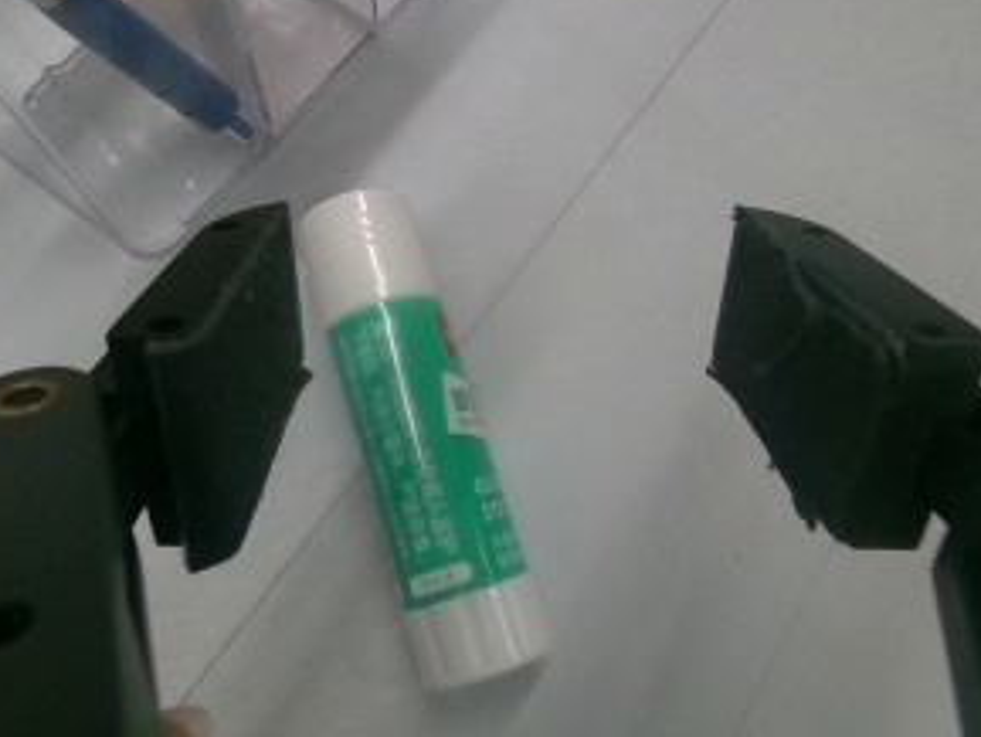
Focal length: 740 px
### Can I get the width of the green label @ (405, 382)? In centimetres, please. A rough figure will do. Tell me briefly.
The green label @ (405, 382) is roughly 2cm across.

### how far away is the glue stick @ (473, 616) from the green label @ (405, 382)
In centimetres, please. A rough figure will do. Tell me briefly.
From the green label @ (405, 382) to the glue stick @ (473, 616) it is 4cm.

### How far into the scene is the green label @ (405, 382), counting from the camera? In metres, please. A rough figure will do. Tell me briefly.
Measured from the camera, the green label @ (405, 382) is 0.14m away.

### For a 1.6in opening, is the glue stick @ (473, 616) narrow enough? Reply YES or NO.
YES

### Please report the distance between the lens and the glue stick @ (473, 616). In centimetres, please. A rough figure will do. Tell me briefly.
The camera sees the glue stick @ (473, 616) at a depth of 13cm.

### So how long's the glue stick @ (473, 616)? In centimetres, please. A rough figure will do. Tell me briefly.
The actual length of the glue stick @ (473, 616) is close to 9cm.

